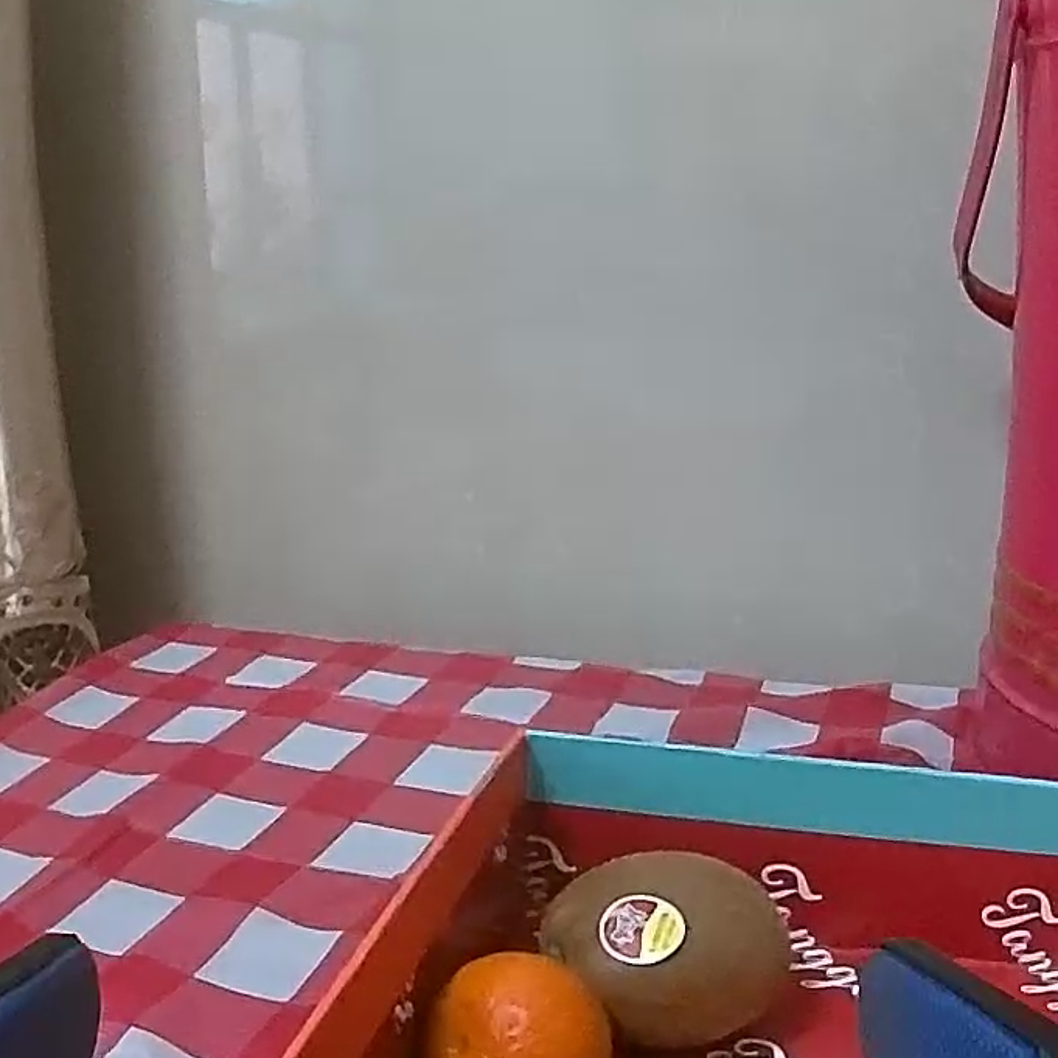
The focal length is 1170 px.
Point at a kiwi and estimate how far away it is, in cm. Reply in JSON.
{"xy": [685, 951], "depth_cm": 25.3}
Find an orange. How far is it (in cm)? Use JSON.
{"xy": [513, 1035], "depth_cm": 23.3}
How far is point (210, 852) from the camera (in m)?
0.372
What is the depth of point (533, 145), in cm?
49.4
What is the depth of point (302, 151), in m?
0.532
